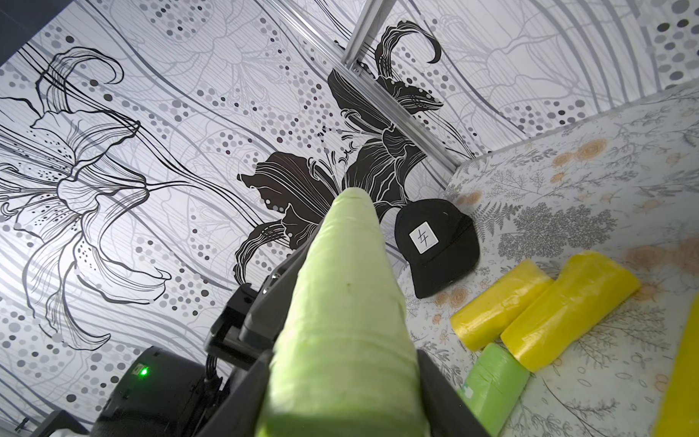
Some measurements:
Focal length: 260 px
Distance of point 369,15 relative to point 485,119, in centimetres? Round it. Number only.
34
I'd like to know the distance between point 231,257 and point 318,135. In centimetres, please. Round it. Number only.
37
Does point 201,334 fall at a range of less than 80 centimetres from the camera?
yes
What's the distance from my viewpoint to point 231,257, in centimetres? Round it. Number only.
61
